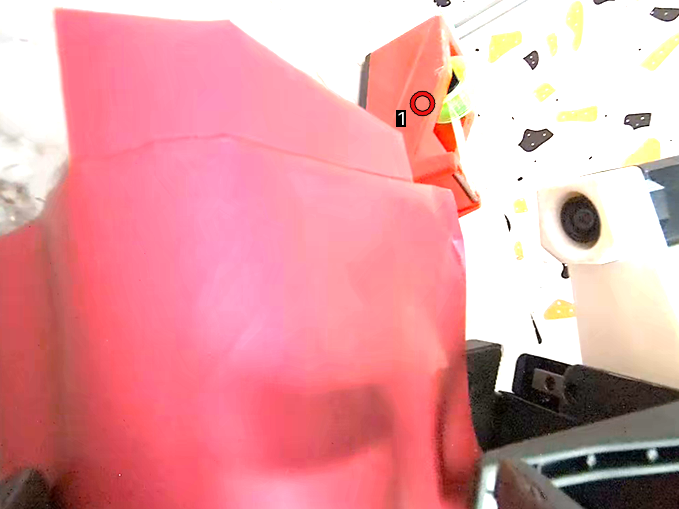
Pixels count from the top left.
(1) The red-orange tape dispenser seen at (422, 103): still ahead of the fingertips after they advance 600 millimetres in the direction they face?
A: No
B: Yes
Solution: A: No
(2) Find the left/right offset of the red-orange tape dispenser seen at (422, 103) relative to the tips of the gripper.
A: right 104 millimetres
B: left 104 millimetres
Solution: A: right 104 millimetres
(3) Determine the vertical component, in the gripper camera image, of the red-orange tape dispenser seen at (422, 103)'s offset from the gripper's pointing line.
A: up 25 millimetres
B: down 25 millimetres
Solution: A: up 25 millimetres
